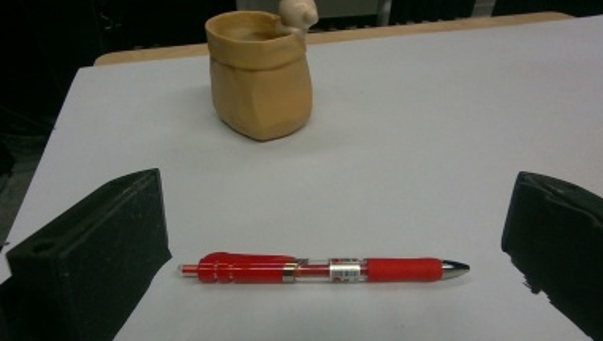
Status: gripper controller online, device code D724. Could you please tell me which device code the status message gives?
The device code is D724.
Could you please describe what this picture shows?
A red pen lies on a white tabletop between two dark gripper fingers, with a tan, sack-shaped pot standing behind it.
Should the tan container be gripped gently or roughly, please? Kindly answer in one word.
Gently
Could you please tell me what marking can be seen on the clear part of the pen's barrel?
There is a pale label with small dark printing on it.
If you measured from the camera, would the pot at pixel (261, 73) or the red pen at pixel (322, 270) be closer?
the red pen
